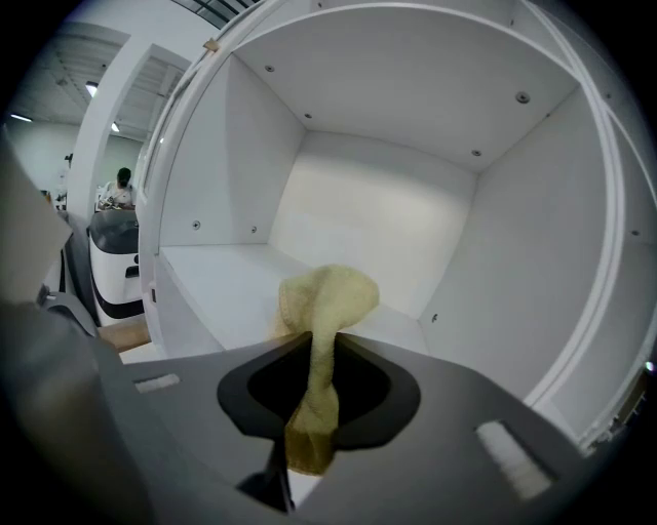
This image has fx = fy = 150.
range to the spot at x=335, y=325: 0.100 meters
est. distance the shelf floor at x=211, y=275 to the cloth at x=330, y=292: 0.166 meters
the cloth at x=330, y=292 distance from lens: 0.111 meters
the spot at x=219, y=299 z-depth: 0.145 meters
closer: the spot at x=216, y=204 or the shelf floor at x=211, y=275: The shelf floor at x=211, y=275
